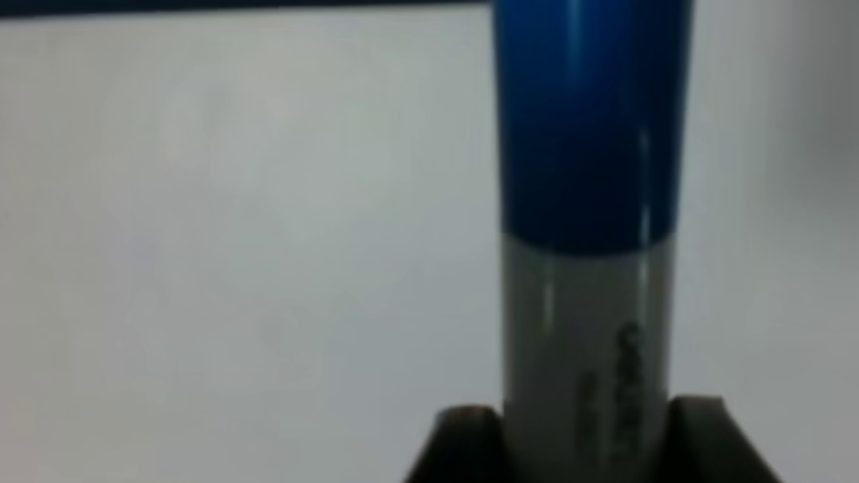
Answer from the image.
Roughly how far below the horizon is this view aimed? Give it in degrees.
61

